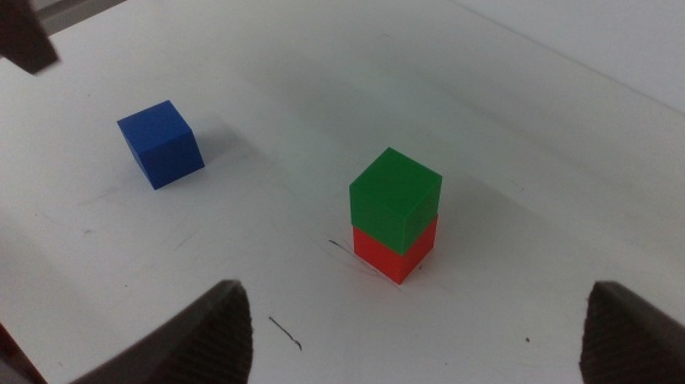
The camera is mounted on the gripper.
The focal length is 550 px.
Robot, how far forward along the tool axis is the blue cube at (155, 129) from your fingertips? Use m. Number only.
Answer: 0.368
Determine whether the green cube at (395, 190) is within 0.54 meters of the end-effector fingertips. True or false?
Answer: True
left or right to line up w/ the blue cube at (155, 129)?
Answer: left
